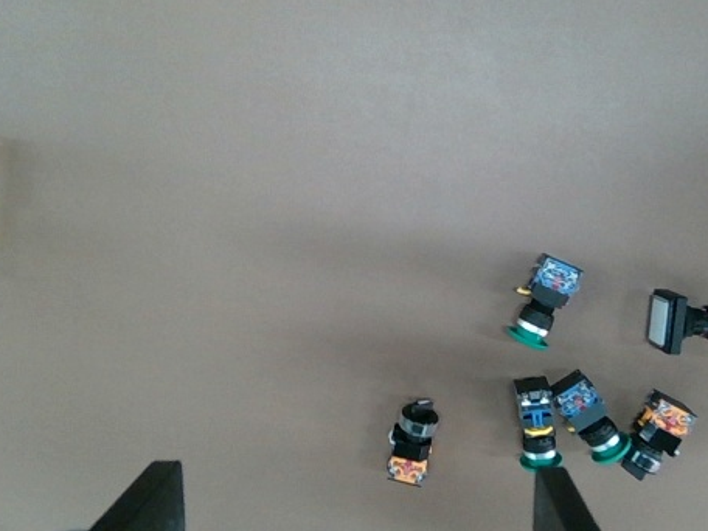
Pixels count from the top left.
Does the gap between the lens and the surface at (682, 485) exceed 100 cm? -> No
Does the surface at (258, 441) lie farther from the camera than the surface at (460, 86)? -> Yes
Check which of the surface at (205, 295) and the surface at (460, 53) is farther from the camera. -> The surface at (205, 295)
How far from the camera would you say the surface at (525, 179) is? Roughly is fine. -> About 51 cm
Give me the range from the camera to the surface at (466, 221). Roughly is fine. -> About 52 cm
